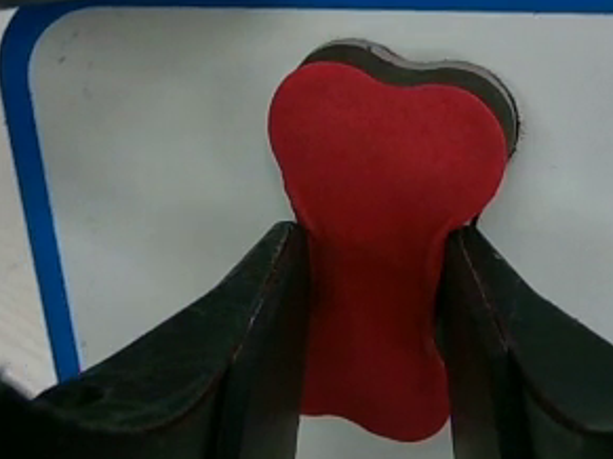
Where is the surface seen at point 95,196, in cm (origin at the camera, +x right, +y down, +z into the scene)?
(-3.8, -0.6, 15.4)

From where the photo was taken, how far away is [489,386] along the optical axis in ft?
0.267

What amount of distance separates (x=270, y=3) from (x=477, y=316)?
0.065 meters

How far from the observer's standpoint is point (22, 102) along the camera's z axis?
5.82 inches

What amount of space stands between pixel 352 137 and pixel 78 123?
50 millimetres

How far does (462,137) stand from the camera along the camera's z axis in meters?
0.127

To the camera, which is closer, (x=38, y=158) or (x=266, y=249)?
(x=266, y=249)

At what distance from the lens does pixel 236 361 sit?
0.087 m

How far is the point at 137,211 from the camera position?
0.155m

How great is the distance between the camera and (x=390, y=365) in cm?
14.2

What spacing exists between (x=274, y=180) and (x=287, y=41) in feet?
0.081

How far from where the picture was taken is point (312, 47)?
0.136 meters

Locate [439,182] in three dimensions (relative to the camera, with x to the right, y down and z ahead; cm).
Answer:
(2.1, -0.8, 13.0)

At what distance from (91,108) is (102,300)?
3.9 centimetres

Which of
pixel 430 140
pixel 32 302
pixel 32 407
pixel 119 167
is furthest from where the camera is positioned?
pixel 32 302

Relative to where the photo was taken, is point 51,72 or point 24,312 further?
point 24,312

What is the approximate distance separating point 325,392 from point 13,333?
0.570ft

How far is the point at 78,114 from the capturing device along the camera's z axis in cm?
14.7

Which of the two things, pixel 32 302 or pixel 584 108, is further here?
pixel 32 302

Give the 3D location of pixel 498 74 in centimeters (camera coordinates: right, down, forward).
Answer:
(3.2, -2.6, 13.4)

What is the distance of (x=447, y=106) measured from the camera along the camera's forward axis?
0.125 m

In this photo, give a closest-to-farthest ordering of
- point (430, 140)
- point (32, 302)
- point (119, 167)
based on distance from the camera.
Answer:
point (430, 140)
point (119, 167)
point (32, 302)

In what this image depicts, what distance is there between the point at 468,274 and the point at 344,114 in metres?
0.033
